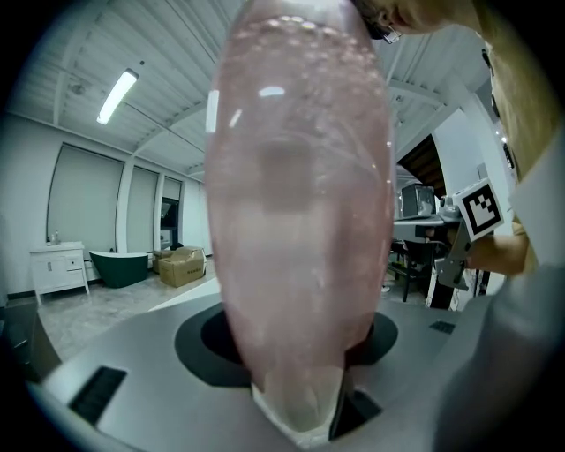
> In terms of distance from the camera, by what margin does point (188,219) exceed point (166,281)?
I'd say 5.4 feet.
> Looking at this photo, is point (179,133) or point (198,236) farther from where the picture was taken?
Point (198,236).
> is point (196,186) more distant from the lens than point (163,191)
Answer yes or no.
yes
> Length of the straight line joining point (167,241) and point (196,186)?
I'd say 6.4 feet.
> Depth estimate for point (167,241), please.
It's 9.9 feet away.
